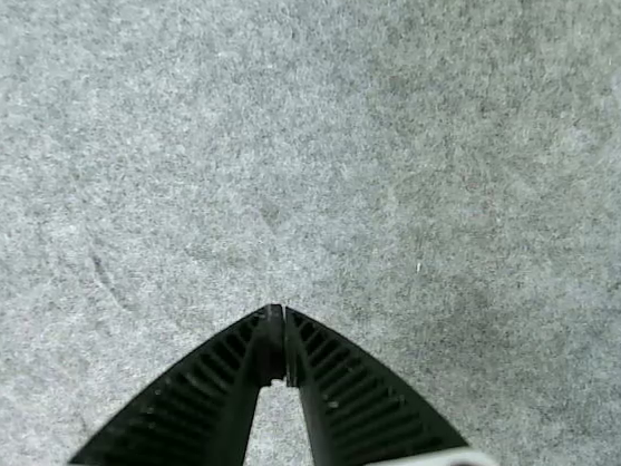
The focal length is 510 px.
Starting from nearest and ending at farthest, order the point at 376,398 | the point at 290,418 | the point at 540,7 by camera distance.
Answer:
the point at 376,398 < the point at 540,7 < the point at 290,418

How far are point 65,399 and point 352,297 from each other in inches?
5.43

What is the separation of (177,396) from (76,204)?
0.143m

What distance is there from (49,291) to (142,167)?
2.70 inches

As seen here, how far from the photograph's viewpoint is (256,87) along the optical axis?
201mm

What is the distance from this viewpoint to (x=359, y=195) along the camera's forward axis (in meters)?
0.209

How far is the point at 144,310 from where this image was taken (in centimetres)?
21.9

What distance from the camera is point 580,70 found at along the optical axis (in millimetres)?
199

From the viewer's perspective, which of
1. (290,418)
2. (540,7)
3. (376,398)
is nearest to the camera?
(376,398)

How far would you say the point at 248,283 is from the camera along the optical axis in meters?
0.217

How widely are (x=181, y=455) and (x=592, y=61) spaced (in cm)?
20.2

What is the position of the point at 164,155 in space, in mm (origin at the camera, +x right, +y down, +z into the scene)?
(-60, -32, 207)

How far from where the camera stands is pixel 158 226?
21.2cm

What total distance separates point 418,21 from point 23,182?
0.171 m

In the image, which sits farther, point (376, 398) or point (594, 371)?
point (594, 371)

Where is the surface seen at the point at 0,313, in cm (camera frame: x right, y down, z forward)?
(-13.5, 3.5, 22.1)

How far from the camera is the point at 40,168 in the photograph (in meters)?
0.208

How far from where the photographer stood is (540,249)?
0.212 metres

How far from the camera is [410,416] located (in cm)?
8.9

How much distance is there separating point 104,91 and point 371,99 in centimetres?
10.6

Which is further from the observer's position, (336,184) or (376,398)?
(336,184)

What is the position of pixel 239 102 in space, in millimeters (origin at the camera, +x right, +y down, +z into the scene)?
(-28, -52, 202)

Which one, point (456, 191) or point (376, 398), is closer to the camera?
point (376, 398)
